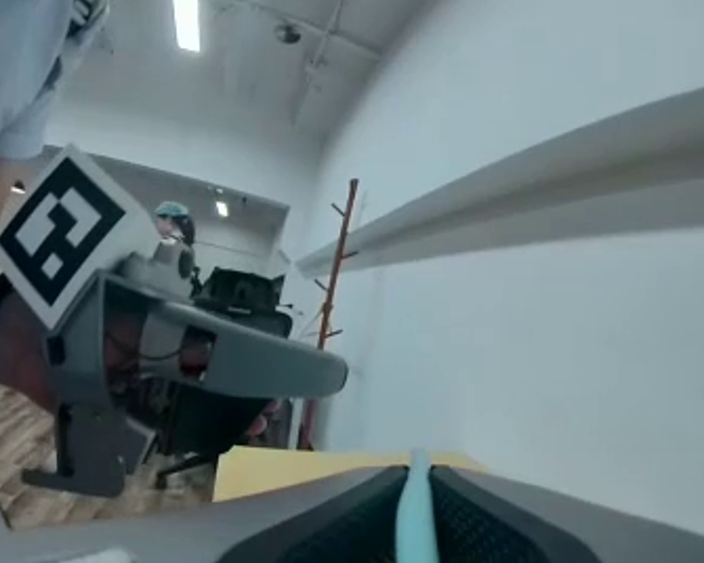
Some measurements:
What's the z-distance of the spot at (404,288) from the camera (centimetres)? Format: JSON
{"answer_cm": 125.6}
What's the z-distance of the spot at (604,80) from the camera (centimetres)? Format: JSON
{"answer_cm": 40.9}
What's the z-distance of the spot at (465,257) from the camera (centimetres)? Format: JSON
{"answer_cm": 93.2}
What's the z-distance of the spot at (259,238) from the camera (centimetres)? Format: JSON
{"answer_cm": 480.7}
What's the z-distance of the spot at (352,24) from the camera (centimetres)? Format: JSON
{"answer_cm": 219.1}
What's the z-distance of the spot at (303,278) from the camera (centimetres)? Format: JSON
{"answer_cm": 317.5}
